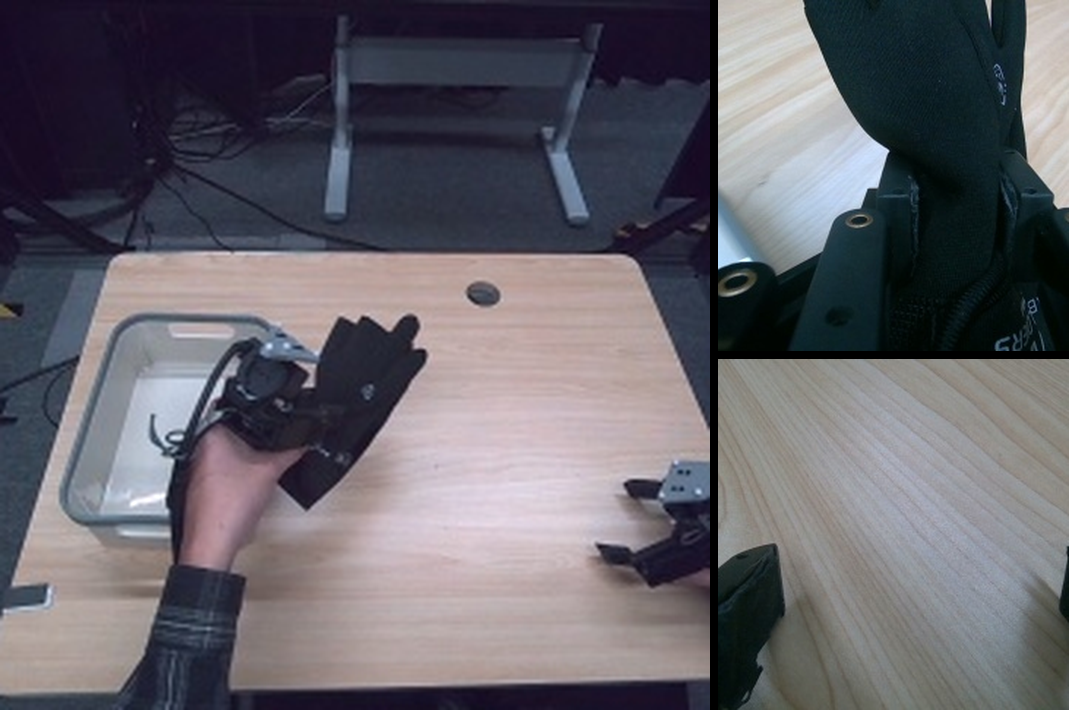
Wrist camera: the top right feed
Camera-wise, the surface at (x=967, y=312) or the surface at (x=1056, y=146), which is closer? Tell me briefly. Looks like the surface at (x=967, y=312).
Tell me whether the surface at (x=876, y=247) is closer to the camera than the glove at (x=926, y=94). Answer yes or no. Yes
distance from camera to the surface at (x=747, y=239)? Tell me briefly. Looks like 24.1 centimetres.
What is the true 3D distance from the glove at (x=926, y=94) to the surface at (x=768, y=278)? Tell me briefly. Roughly 5.8 centimetres.
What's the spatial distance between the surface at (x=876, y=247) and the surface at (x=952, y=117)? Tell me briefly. About 4.4 centimetres apart.
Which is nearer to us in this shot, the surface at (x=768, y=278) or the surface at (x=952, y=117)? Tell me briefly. the surface at (x=768, y=278)
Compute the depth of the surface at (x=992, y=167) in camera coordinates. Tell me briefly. I'd say 9.1 centimetres.
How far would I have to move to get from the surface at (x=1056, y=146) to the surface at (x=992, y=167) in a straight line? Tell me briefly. Roughly 22.6 centimetres.
